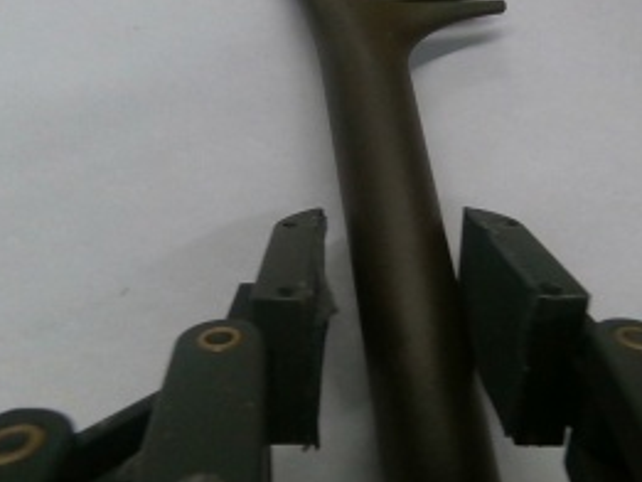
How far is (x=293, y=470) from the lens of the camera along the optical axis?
0.330ft

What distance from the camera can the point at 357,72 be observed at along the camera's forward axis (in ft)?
0.346

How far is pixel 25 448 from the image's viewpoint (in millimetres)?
54

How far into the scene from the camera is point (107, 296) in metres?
0.112

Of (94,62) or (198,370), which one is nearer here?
(198,370)

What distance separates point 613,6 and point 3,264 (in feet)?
0.515

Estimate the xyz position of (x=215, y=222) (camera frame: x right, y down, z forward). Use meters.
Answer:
(-0.023, -0.004, 0.117)

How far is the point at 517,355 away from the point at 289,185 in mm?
65

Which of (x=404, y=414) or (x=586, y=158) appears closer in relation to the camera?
(x=404, y=414)

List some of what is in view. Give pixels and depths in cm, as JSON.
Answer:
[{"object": "dark comb", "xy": [397, 259], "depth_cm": 8.7}]

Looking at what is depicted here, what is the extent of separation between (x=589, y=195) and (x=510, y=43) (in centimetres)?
4.3

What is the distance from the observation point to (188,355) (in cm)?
6.4

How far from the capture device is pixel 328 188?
0.119 meters

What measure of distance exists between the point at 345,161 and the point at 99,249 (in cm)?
5.7

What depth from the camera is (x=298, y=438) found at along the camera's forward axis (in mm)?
73

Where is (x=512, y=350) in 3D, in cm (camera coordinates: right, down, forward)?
(2.6, 1.5, 7.2)

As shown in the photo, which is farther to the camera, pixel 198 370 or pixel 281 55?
pixel 281 55

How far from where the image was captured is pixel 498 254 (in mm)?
77
